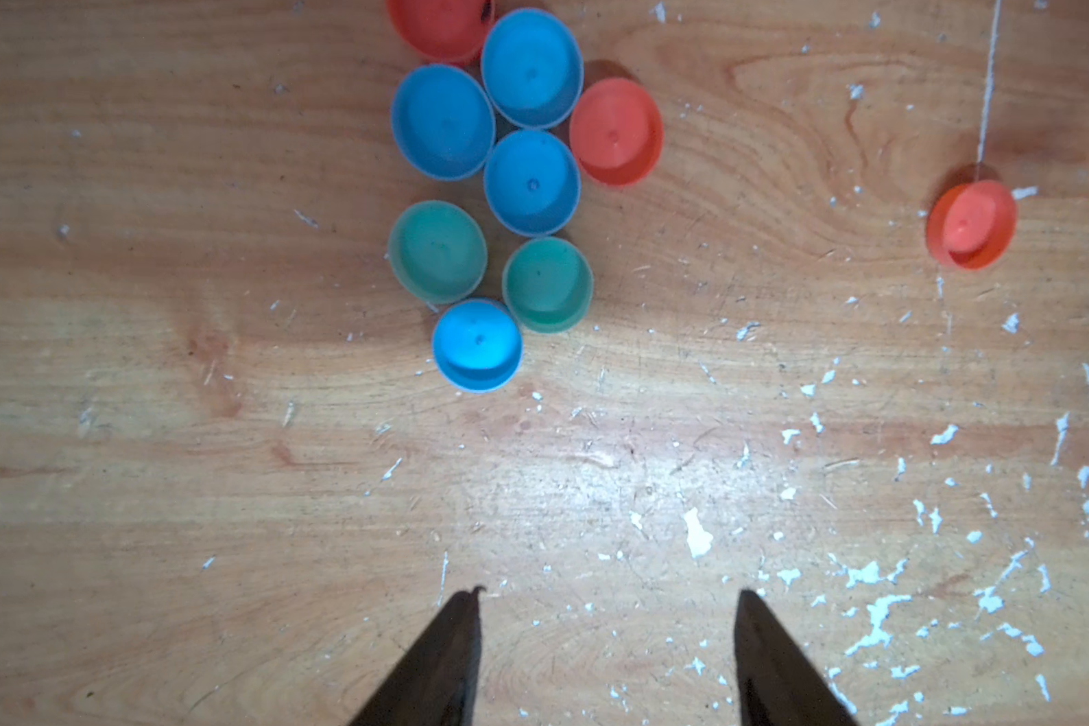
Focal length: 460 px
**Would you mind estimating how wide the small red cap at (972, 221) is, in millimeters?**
29

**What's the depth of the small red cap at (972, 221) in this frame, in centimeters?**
15.4

